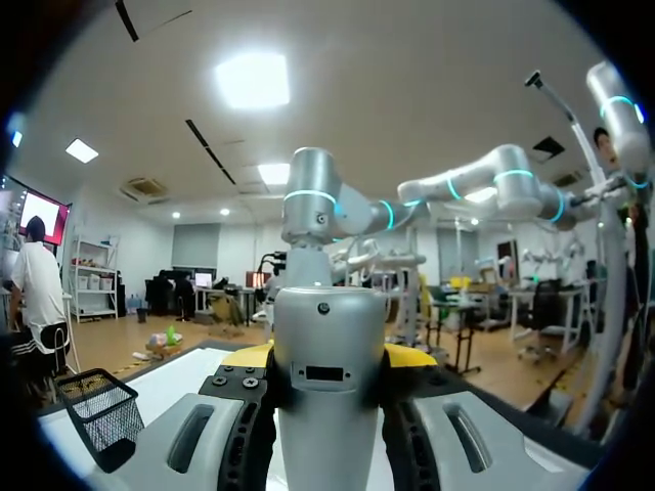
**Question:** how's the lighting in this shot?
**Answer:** it's brightly lit by ceiling panels, a few of which look blown out, while the corners of the frame are dark.

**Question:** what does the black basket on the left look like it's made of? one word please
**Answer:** mesh

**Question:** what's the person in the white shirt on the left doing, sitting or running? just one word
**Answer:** sitting

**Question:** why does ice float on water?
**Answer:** ice is less dense than liquid water because water expands when it freezes.

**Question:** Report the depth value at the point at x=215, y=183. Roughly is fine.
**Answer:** roughly 3.2 metres

